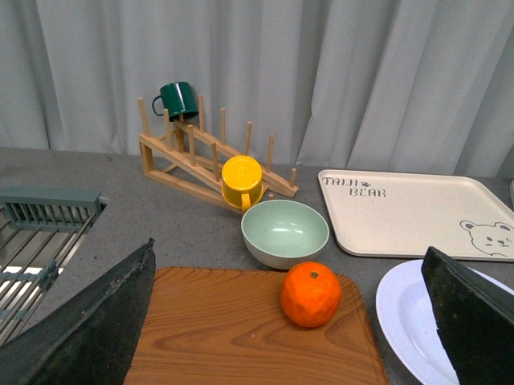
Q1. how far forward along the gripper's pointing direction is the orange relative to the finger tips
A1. 186 mm.

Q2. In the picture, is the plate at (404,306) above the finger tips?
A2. No.

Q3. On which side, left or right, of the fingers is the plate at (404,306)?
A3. Right.

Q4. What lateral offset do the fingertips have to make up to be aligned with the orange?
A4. Right by 53 mm.

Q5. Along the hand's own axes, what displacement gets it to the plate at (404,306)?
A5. Right by 191 mm, down by 278 mm, forward by 222 mm.

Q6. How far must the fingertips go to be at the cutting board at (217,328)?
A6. 335 mm.

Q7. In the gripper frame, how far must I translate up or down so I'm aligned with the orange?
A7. Down by 214 mm.

